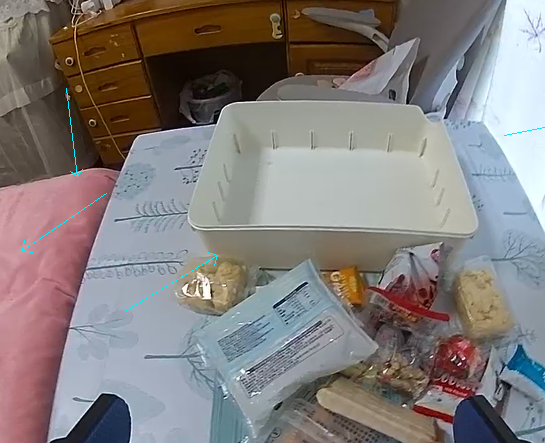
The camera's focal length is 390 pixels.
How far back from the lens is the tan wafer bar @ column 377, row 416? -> 29.8 cm
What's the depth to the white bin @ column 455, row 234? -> 37.4 cm
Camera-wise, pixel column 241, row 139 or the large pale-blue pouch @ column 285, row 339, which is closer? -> the large pale-blue pouch @ column 285, row 339
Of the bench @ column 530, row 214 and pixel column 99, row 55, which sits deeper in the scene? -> pixel column 99, row 55
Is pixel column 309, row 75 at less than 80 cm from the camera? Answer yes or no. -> no
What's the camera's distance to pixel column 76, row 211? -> 75.3 cm
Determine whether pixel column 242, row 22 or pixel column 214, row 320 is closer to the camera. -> pixel column 214, row 320
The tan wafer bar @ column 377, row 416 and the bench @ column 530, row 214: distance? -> 40.8 cm
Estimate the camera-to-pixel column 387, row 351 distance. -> 34.2 cm
